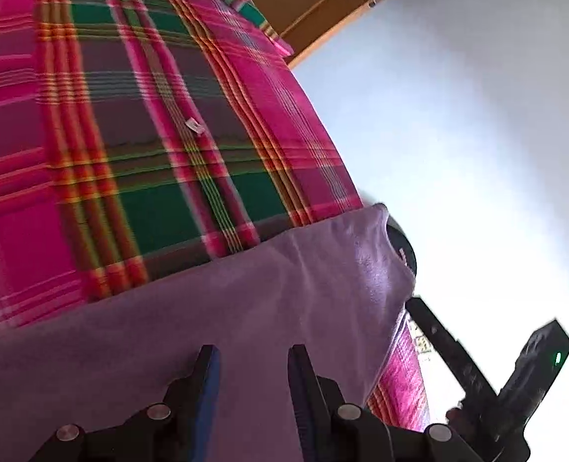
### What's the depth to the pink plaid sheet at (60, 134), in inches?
4.8 in

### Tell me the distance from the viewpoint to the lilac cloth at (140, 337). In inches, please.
4.2 in

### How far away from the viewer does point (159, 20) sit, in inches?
8.5 in

